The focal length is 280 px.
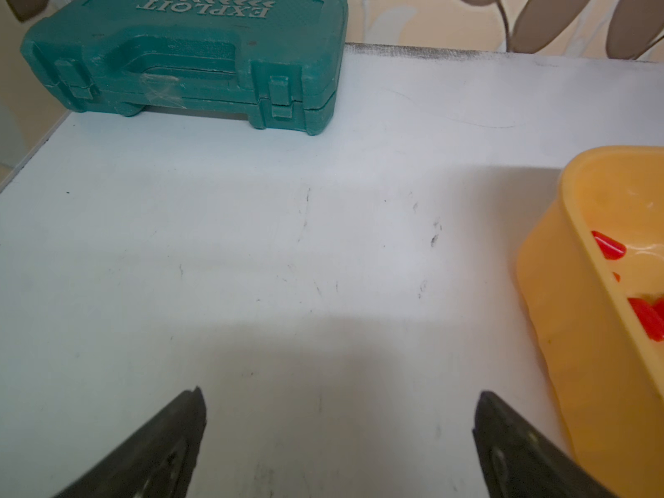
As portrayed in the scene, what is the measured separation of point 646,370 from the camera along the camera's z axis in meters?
0.09

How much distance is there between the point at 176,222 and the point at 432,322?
0.595 feet

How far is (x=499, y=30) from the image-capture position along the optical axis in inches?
13.33

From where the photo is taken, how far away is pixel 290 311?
0.17m

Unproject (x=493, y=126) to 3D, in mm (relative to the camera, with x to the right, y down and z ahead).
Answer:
(155, -110, 262)

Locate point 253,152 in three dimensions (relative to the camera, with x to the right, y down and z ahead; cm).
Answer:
(-6.6, -7.6, 23.7)

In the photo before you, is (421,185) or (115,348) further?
(421,185)

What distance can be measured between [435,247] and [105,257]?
0.714ft

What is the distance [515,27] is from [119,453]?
0.49 m

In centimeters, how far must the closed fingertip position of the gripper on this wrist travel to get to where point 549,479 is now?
5.8

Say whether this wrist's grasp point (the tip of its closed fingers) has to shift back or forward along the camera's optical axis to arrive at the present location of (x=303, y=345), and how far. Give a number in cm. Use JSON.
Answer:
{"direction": "forward", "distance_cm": 5.9}

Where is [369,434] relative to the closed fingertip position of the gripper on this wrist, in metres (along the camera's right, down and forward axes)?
(0.015, 0.032, 0.036)

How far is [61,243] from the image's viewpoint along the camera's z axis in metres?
0.19

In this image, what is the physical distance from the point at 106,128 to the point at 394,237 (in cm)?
26.8

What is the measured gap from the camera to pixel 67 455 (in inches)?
5.15

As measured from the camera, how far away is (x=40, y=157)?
23.3 cm

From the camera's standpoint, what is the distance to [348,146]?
0.24m

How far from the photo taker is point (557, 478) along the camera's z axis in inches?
2.35

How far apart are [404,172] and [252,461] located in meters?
0.20

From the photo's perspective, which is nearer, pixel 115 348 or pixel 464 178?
pixel 115 348

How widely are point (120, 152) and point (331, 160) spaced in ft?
0.58

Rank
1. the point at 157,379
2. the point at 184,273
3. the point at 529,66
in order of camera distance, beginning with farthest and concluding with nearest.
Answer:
the point at 529,66, the point at 184,273, the point at 157,379

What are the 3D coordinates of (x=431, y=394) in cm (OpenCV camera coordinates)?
(5.0, 6.9, 13.9)

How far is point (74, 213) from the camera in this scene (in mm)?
202

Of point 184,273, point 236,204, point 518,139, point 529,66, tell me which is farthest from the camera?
point 529,66

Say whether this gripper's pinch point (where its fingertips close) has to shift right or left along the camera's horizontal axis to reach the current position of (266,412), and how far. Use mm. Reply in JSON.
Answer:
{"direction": "left", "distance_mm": 35}
